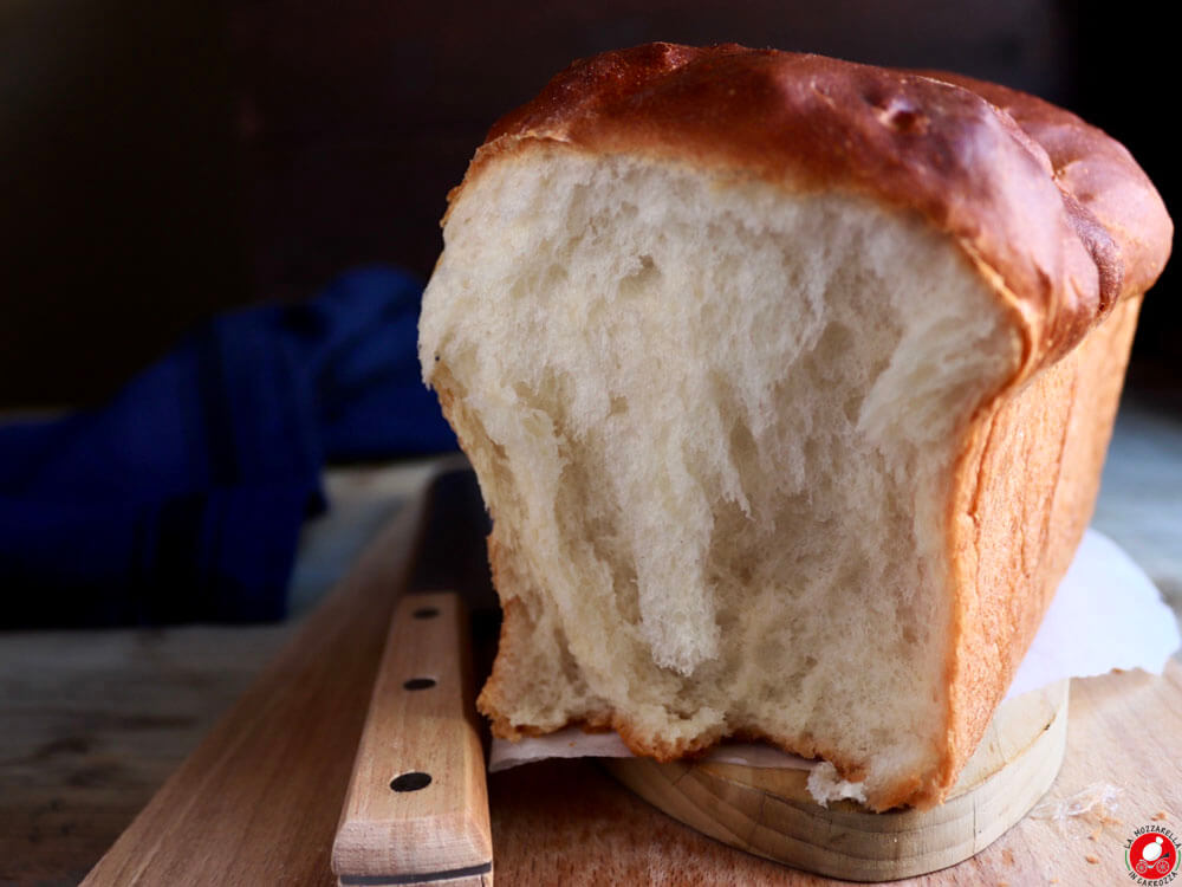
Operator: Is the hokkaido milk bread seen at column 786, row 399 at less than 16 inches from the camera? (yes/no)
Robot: yes
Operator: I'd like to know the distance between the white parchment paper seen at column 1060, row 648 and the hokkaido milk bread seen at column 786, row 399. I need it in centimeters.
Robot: 10.1 centimeters
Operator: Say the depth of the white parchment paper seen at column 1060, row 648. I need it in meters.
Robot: 0.345 meters
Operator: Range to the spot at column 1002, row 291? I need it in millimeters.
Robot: 254 millimeters
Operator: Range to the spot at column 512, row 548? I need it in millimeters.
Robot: 319 millimeters
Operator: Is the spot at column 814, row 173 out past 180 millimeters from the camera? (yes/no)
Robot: yes
